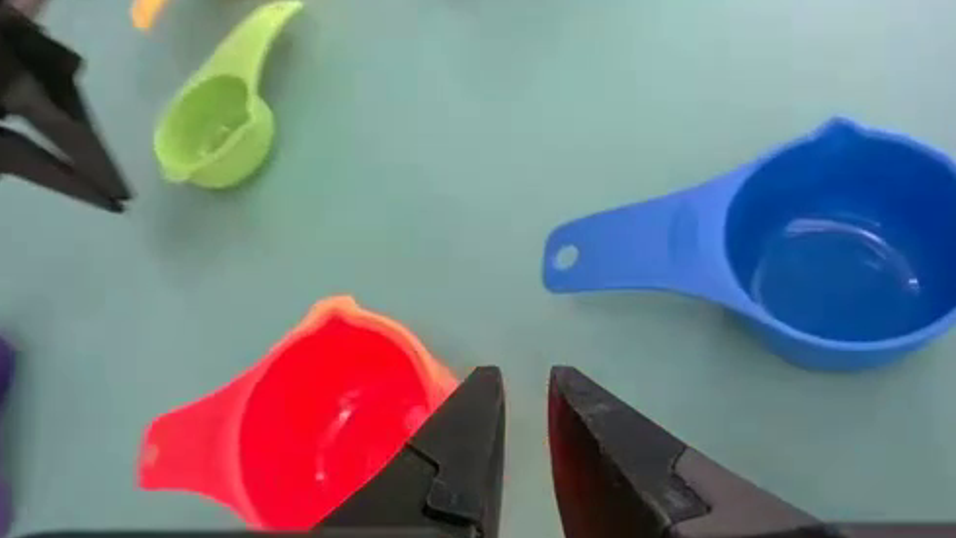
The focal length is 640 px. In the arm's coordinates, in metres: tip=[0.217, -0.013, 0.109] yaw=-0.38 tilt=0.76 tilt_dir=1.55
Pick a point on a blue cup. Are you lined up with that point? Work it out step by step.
Blue cup: at (851, 238)
Spot straight below the gripper: (618, 461)
Offset right in the picture ≈ 0.081 m
Offset up in the picture ≈ 0.071 m
Picture right, in the arm's axes = (cos(yaw), sin(yaw)) = (cos(-0.38), sin(-0.38)) = (0.929, -0.371)
Picture up, in the arm's axes = (-sin(yaw), cos(yaw)) = (0.371, 0.929)
Move = offset right × picture right + offset up × picture up = 0.081 × (0.929, -0.371) + 0.071 × (0.371, 0.929) = (0.102, 0.036) m
Target = tip + move = (0.217, -0.013) + (0.102, 0.036) = (0.319, 0.023) m
Distance to move = √(0.102² + 0.036²) = 0.108 m
Lined up (within 0.02 m)? 0.108 ≥ 0.02, so no
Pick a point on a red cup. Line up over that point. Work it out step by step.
Red cup: at (315, 423)
Spot straight below the gripper: (618, 461)
Offset right in the picture ≈ -0.106 m
Offset up in the picture ≈ 0.014 m
Picture right, in the arm's axes = (cos(yaw), sin(yaw)) = (cos(-0.38), sin(-0.38)) = (0.929, -0.371)
Picture up, in the arm's axes = (-sin(yaw), cos(yaw)) = (0.371, 0.929)
Move = offset right × picture right + offset up × picture up = -0.106 × (0.929, -0.371) + 0.014 × (0.371, 0.929) = (-0.093, 0.052) m
Target = tip + move = (0.217, -0.013) + (-0.093, 0.052) = (0.124, 0.039) m
Distance to move = √((-0.093)² + 0.052²) = 0.107 m
Lined up to begin with (within 0.02 m)? 0.107 ≥ 0.02, so no
